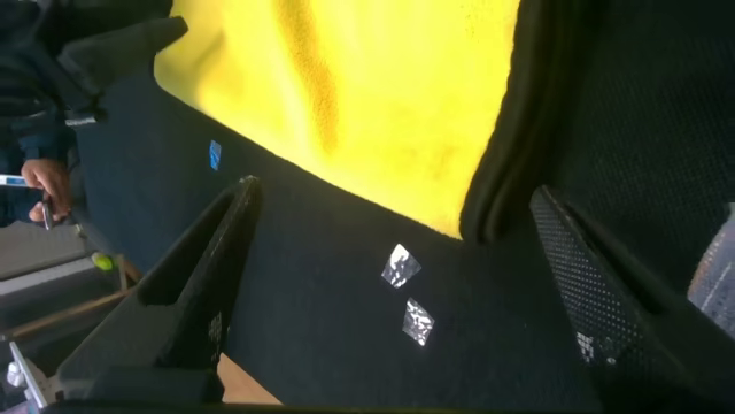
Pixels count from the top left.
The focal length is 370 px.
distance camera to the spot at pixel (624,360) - 80 mm
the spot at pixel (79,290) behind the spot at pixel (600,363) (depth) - 2146 mm
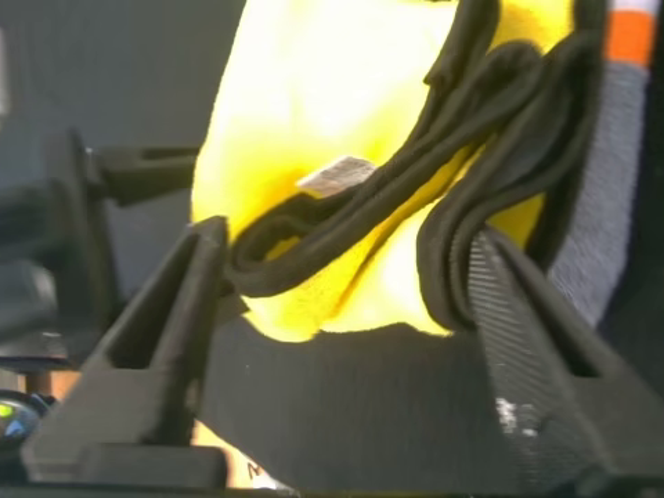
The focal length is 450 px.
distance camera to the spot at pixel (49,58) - 533 mm
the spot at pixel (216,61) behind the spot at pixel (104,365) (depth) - 272 mm
